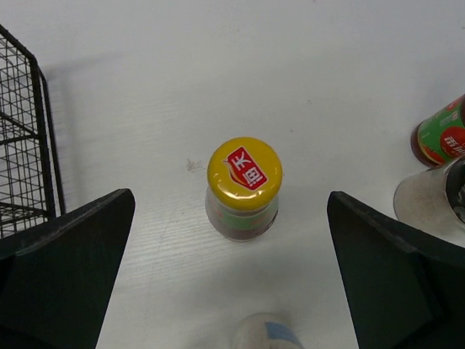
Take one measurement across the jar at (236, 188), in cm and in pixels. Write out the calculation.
True span ≈ 3.0 cm
Opposite edges: (208, 186), (277, 191)
Apparent span = √((277 - 208)² + (191 - 186)²) = 69 px
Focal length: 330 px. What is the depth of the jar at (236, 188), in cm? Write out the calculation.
Distance from the camera = focal length × true span / apparent span = 330 × 3.0 / 69 = 14.3 cm
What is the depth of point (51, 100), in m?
0.347
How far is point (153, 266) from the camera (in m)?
0.307
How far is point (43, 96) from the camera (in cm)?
34.7
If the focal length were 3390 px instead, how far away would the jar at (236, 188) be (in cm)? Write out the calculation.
Distance from the camera = focal length × true span / apparent span = 3390 × 3.0 / 69 = 147.4 cm
